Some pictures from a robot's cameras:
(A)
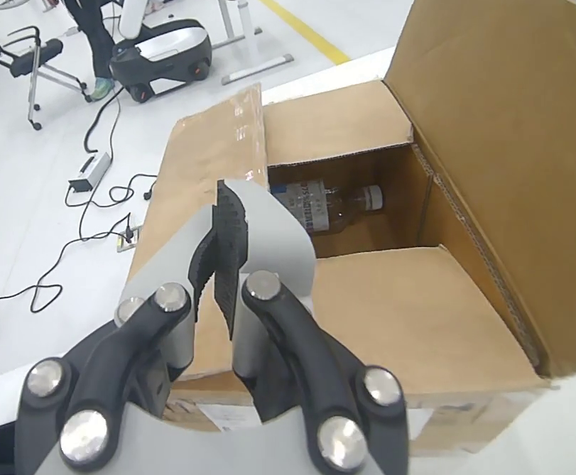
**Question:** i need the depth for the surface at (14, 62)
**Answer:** 184.7 cm

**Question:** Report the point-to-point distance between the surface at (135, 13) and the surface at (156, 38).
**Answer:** 19.4 cm

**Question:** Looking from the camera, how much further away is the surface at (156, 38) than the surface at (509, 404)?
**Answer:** 179.8 cm

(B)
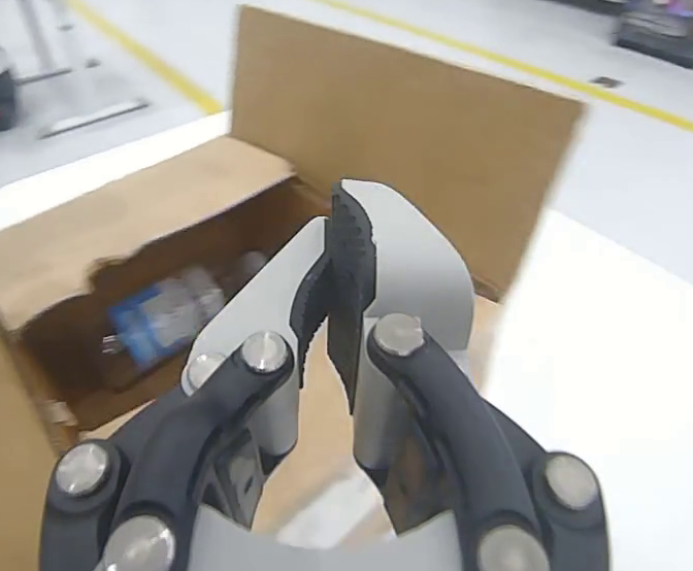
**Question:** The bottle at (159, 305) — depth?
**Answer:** 44.3 cm

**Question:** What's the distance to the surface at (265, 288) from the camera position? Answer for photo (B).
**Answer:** 10.4 cm

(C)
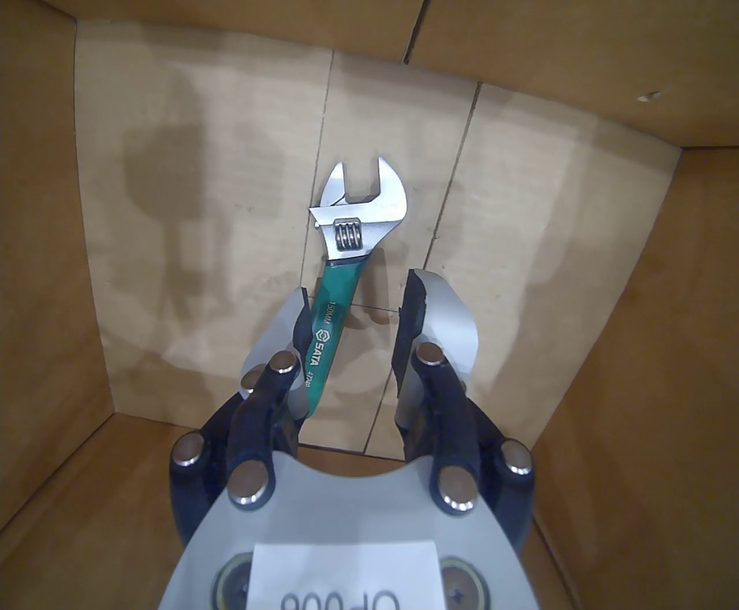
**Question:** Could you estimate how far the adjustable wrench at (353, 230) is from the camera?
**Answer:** 13.3 cm

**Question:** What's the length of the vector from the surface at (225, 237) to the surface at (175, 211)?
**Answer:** 2.8 cm

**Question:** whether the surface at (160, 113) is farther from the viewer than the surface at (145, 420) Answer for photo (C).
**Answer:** no

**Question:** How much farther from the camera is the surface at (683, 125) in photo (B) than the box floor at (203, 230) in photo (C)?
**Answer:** 181.0 cm

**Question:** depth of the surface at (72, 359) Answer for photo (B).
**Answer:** 43.3 cm

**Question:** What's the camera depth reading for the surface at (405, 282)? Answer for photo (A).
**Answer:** 24.6 cm

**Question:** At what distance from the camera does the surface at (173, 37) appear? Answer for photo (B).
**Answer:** 282.6 cm

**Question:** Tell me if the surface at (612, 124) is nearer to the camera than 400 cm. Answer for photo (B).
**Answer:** yes

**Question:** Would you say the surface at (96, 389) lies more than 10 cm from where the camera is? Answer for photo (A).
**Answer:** no

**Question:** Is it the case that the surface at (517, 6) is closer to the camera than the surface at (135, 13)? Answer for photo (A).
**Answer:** yes

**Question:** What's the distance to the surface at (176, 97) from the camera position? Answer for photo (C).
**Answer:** 12.3 cm

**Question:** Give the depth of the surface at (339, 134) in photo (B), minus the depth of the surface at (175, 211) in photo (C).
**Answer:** 22.1 cm

